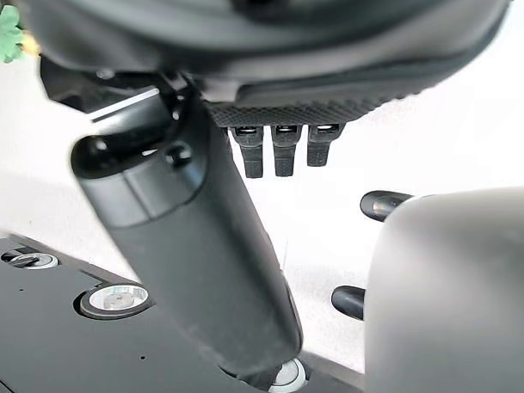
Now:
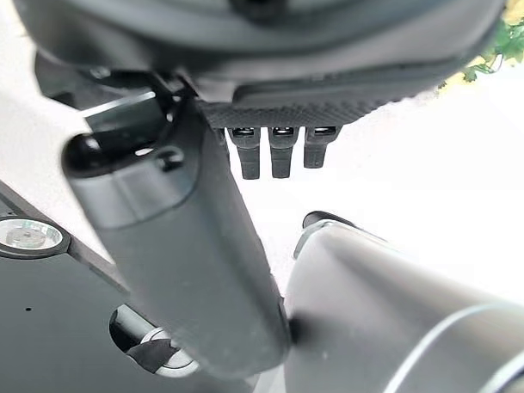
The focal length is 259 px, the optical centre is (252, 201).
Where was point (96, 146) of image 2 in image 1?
on the gripper
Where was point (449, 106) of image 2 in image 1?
hidden
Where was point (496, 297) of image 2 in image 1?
out of view
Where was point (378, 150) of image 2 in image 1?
[413, 110]
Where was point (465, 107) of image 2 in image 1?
hidden
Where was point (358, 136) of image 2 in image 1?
hidden
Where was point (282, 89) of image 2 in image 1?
on the gripper
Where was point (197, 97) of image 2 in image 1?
on the gripper
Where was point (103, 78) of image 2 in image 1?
on the gripper
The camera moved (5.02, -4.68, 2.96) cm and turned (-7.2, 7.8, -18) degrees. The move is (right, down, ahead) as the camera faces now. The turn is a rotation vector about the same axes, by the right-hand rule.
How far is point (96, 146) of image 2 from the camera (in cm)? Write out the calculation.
In image 1: it moves with the camera, so can't triangulate
Estimated depth ~ 6.3 cm
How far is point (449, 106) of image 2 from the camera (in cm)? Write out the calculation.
In image 1: hidden, so can't triangulate
Estimated depth ~ 44.3 cm
